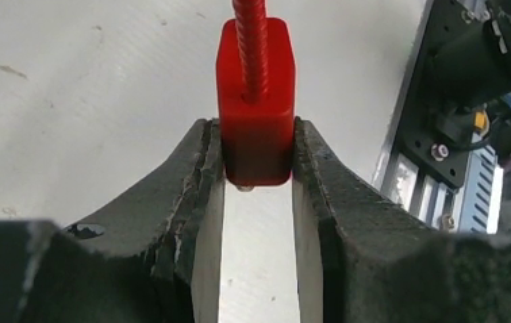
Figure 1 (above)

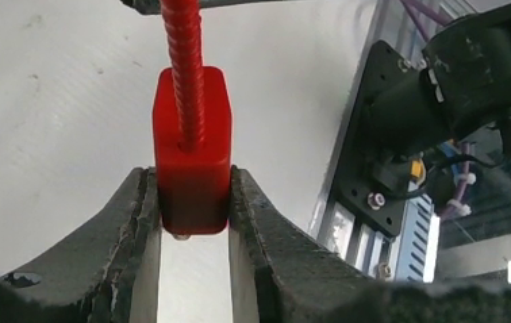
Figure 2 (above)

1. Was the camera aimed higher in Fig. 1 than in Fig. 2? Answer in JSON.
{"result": "no"}
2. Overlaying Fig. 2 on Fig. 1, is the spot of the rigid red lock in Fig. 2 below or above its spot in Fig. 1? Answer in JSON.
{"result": "below"}
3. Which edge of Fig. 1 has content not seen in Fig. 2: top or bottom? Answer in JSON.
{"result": "bottom"}
